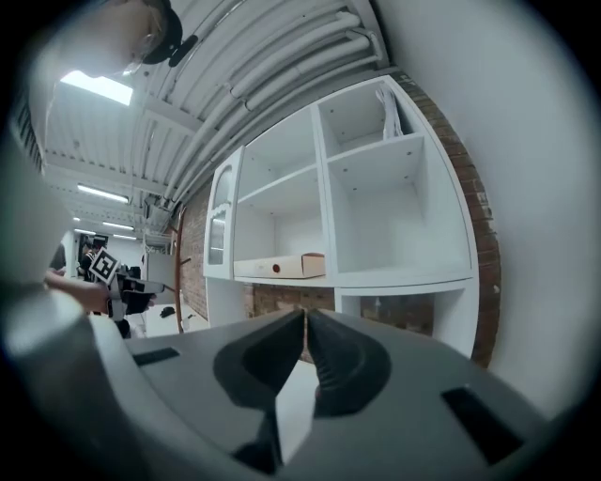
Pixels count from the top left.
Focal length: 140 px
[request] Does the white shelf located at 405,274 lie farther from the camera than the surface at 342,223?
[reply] no
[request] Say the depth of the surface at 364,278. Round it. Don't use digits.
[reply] twenty-seven centimetres
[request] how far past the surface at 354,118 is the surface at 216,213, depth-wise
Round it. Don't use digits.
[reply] seventeen centimetres
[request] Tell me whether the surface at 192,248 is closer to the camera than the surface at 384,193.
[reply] no
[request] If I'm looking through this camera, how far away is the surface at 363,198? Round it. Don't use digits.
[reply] fifty-two centimetres
